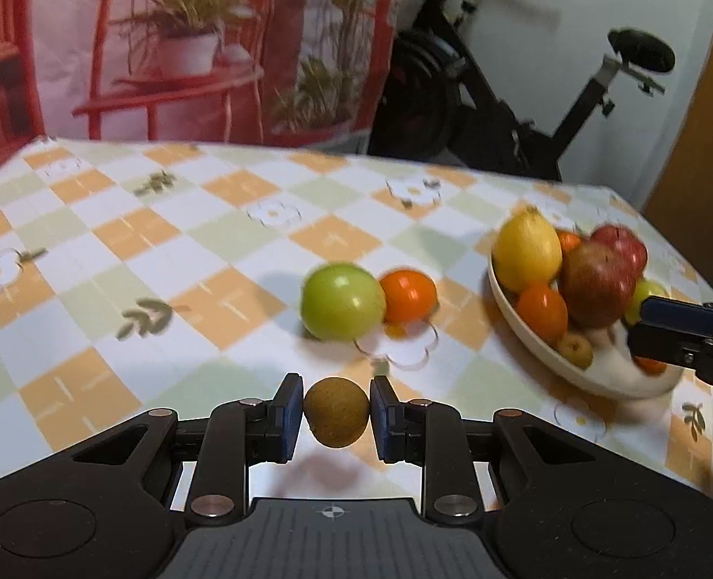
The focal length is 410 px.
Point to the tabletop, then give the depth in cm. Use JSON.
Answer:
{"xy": [122, 245], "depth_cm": 26.8}

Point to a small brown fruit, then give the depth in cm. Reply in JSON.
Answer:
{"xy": [337, 420], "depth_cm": 14.2}

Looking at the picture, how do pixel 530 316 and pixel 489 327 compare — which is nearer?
pixel 530 316

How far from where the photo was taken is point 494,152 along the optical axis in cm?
120.9

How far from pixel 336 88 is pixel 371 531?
3.893 ft

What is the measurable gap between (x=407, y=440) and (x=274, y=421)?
0.037 metres

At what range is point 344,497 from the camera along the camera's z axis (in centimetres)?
17.2

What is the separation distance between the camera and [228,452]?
7.6 cm

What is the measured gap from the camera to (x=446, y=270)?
318 millimetres

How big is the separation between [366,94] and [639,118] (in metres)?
0.931

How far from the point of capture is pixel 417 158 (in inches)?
53.97

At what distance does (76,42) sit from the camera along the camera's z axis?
470 millimetres

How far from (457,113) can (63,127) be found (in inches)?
44.08

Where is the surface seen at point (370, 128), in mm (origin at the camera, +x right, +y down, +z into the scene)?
(51, -542, 1317)

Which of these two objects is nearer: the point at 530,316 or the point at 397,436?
the point at 397,436

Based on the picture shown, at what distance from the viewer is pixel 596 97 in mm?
920

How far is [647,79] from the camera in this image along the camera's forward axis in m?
0.809

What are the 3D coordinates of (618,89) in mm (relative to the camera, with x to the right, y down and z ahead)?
(886, -660, 1054)

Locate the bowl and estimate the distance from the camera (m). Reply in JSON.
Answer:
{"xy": [519, 325], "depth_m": 0.250}

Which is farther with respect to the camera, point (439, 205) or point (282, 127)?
point (282, 127)
